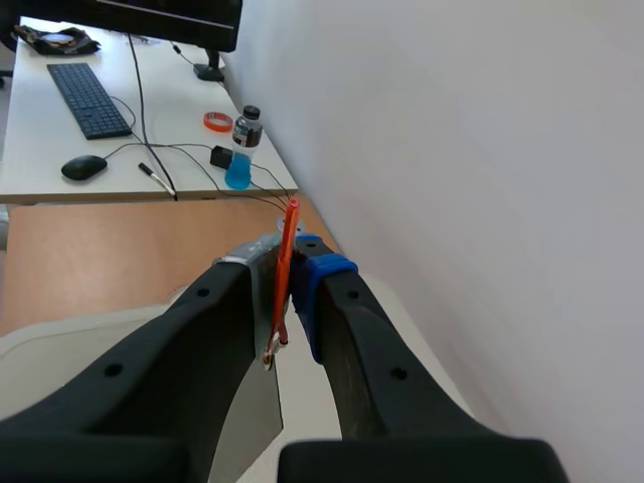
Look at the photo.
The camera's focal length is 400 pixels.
- Along the optical axis, what's the offset from pixel (428,33) to pixel (209,208), in centimeters? Leave out the unit.
= 26.6
- Next: depth of pixel (163,136) minus depth of pixel (335,48). Report lengths in centimeters. Leave out the unit.
= 15.8
- Pixel (317,44) — depth, in centimeters? Leave out the unit.
= 101.0
- Tell me how far into the scene pixel (126,73) sits, measured from the camera. Report lengths in centimeters. Leave out the unit.
= 128.4
